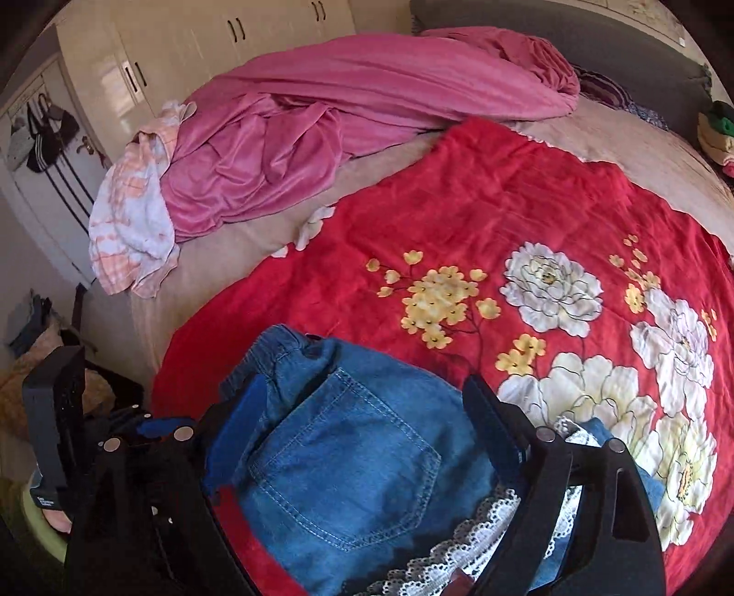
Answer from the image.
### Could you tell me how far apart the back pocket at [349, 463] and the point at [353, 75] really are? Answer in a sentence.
In the real scene, the back pocket at [349, 463] and the point at [353, 75] are separated by 602 millimetres, point to point.

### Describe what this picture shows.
Two black gripper jaws are at a blue denim garment with lace trim, lying on a red floral cloth on a bed, with a crumpled pink quilt and cream cupboards behind.

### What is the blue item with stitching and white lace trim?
a denim garment

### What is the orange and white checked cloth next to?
the pink quilt

